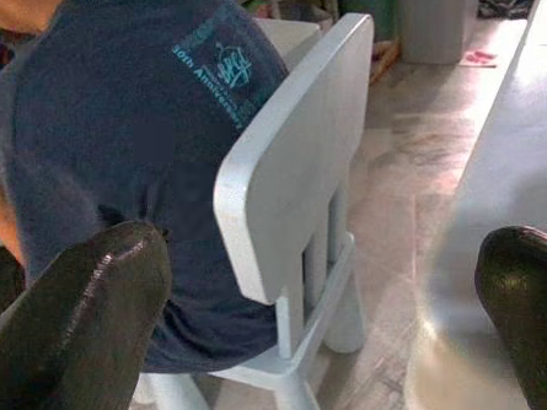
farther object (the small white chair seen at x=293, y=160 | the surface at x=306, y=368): The surface at x=306, y=368
